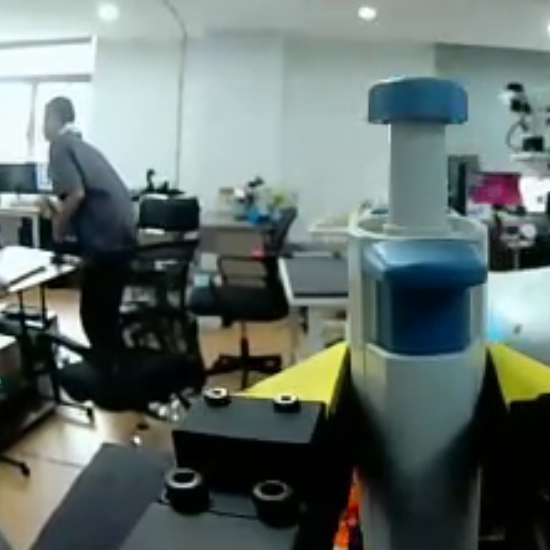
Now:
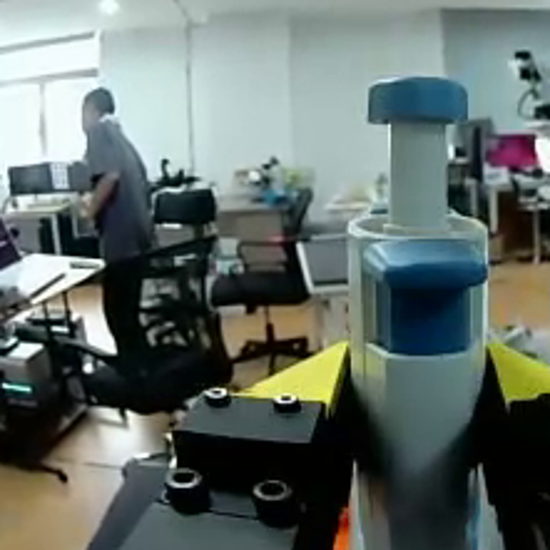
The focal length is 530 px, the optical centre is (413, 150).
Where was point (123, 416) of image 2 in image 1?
[90, 416]
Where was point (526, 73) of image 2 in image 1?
[516, 105]
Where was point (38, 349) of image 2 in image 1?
[10, 342]
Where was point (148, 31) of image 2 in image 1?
[144, 40]
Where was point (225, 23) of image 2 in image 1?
[221, 40]
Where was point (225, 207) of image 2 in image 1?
[207, 222]
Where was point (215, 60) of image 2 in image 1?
[208, 76]
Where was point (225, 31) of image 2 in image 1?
[220, 47]
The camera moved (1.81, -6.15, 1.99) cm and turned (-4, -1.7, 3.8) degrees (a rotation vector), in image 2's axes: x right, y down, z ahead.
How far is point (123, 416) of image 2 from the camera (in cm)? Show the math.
Same point in image 1: (90, 416)
Lens distortion: too large to triangulate
Estimated depth ≈ 198.0 cm
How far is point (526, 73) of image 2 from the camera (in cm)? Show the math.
Same point in image 1: (516, 105)
Lens distortion: small
Without the rotation = (516, 105) rotated by (4, 1.7, -3.8) degrees = (529, 60)
Parallax in y = 60 - 73 = -13 px
Pixels from centre = 60 - 150 = -90 px
Depth = (focal length · move down - pixels from centre · move ahead) / parallax = (530 · (-6.15) - (-90) · 1.99) / (-13) = (-3259.5 - (-179.1)) / (-13) = -3080.4 / (-13) = 237.0 cm
